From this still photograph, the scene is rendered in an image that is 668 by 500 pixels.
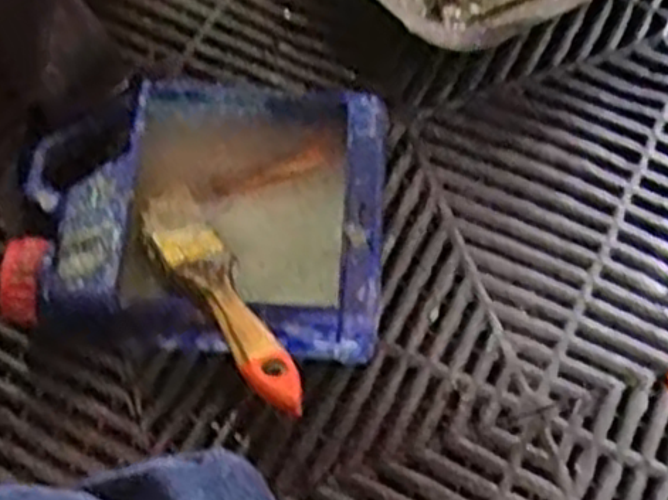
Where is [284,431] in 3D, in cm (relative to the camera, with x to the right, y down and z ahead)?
(-2.6, 9.6, 50.5)

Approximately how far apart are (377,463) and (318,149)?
7.04 inches

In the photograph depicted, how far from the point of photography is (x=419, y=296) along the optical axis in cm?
54.0

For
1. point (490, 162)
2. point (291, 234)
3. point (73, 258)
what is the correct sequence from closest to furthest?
point (73, 258)
point (291, 234)
point (490, 162)

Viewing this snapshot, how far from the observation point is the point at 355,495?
495 mm

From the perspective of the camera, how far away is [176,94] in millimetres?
526

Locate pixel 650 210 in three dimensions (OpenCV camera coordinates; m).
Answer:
(0.186, -0.023, 0.566)

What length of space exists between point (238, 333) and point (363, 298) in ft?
0.245

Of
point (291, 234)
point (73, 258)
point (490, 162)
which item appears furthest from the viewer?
point (490, 162)

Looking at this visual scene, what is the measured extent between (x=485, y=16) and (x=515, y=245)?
13.5 cm

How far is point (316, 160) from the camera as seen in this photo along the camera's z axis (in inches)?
21.52

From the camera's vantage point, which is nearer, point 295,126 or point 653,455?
point 653,455

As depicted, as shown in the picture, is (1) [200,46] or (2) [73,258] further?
(1) [200,46]

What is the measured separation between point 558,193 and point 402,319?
5.03 inches

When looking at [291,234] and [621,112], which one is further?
[621,112]

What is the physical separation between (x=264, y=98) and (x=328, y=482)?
0.215 meters

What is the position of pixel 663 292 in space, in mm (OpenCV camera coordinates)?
(186, 24, 542)

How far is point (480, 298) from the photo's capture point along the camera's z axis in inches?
21.23

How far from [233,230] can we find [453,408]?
0.154m

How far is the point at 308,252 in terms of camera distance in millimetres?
524

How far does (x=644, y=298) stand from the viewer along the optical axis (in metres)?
0.539

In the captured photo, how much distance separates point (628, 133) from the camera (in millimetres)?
584

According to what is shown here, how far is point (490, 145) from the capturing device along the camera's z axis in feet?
1.943
